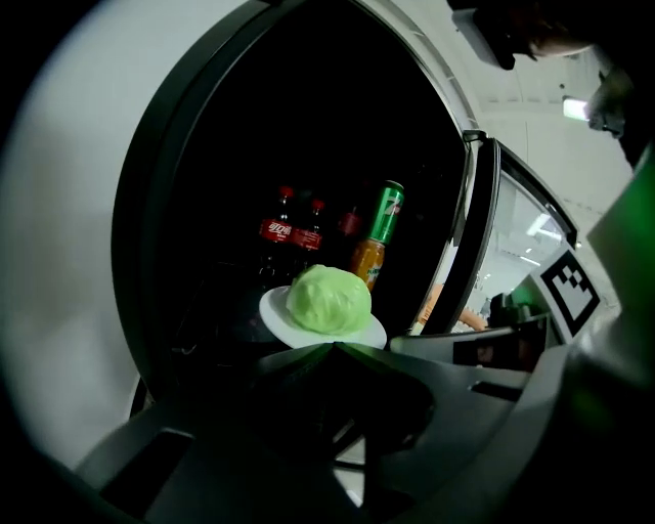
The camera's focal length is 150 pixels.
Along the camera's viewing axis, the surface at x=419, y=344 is 119 mm out.
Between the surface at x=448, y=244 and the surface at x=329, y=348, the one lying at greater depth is the surface at x=448, y=244.
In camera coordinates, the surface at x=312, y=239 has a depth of 288 mm.
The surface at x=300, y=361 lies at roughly 71 mm from the camera.
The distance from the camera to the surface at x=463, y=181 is 201 mm.
